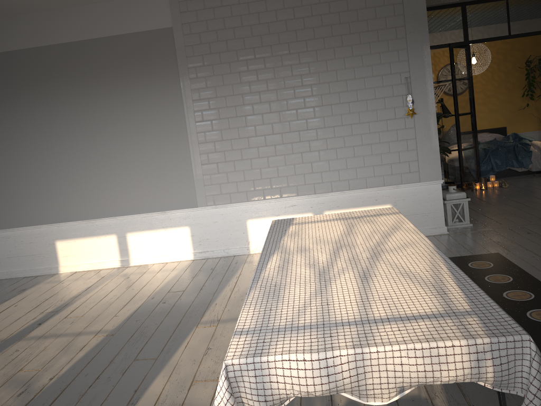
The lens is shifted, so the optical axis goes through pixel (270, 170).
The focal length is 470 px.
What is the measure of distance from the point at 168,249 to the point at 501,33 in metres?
6.19

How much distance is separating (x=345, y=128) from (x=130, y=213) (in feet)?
8.66

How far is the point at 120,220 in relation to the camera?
543cm

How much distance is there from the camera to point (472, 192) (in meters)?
7.27

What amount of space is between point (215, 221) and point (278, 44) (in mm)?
2089

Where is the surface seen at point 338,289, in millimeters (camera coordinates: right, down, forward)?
(246, 430, 1692)

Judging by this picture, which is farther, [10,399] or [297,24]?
[297,24]

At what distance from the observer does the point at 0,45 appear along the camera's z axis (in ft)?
17.5

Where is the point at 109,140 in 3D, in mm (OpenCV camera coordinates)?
(-1848, -345, 5351)

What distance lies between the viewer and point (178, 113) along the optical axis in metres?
5.26

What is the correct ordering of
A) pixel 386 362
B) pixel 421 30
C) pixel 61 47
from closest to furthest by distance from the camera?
pixel 386 362
pixel 421 30
pixel 61 47

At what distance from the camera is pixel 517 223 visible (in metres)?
5.19

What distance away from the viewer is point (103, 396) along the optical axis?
267 cm

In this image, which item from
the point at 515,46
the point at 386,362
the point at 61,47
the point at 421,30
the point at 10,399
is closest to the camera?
the point at 386,362

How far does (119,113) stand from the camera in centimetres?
531

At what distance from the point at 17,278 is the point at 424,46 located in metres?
5.32

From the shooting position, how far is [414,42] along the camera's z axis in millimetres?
4952

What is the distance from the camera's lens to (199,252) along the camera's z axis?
539 cm

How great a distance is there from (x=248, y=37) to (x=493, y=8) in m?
4.67

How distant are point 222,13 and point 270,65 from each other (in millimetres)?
765

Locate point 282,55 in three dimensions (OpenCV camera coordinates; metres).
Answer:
(0.13, -1.25, 5.07)

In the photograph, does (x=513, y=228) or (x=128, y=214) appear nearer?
(x=513, y=228)
